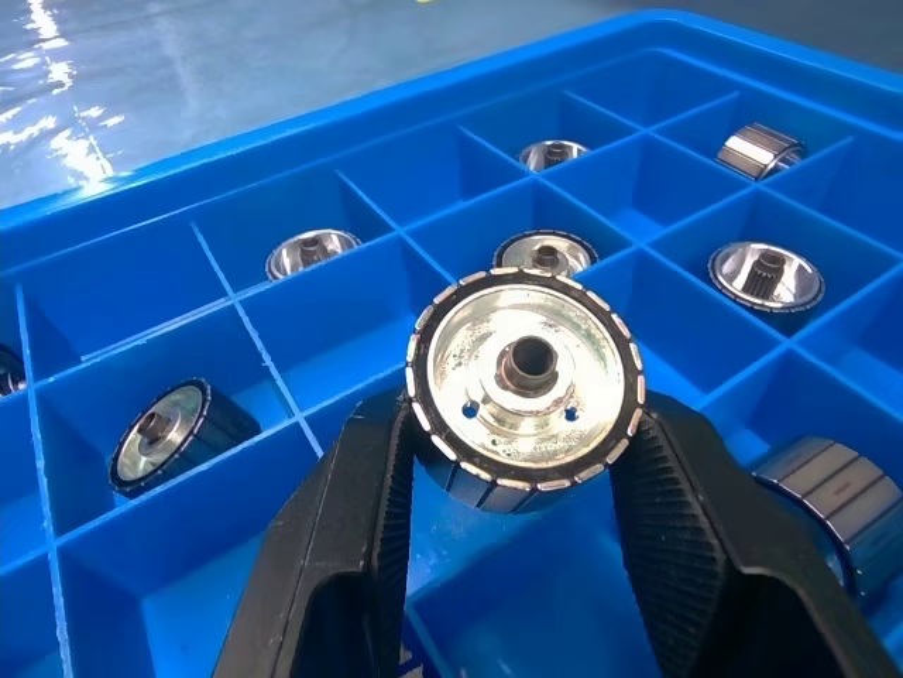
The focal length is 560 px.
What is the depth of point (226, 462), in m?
0.123
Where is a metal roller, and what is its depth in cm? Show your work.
Pixel: (525, 377)
Endpoints: (504, 269), (547, 499)
Apparent span = sqrt((547 - 504)^2 + (499 - 269)^2) = 234 px
Real span: about 3.8 cm
Depth = focal length * real span / apparent span = 560 * 3.8 / 234 = 9.1 cm
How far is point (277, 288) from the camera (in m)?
0.159
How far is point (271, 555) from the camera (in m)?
0.061
